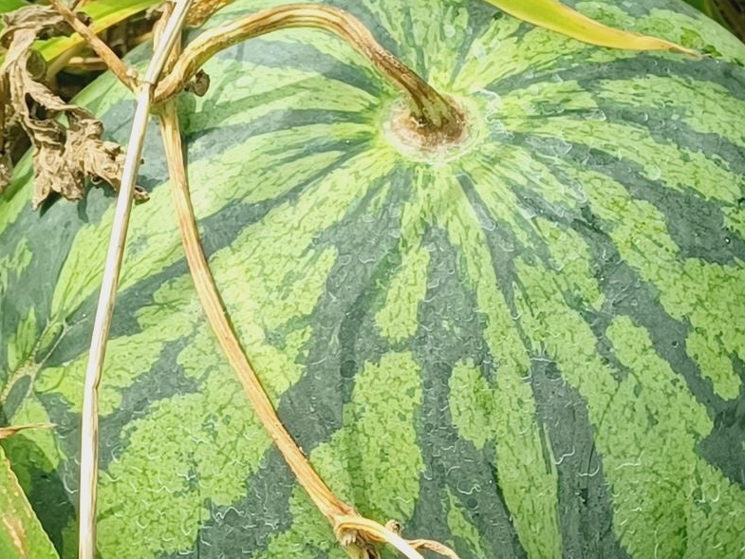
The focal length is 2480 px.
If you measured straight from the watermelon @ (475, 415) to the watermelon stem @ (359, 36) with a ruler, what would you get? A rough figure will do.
0.10 metres.
